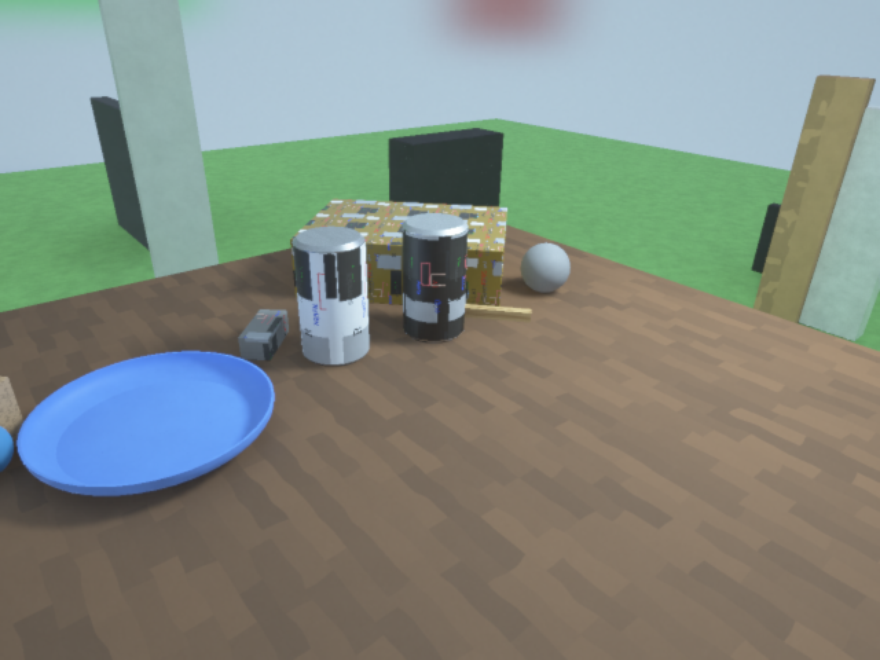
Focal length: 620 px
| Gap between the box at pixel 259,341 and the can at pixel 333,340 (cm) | 2.7 |
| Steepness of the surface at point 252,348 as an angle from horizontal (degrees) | 90 |
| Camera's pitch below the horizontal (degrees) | 27 |
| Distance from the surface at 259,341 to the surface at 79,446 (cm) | 17.7 |
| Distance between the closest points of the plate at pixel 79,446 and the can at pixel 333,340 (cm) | 6.0 |
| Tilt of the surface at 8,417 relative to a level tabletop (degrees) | 90 |
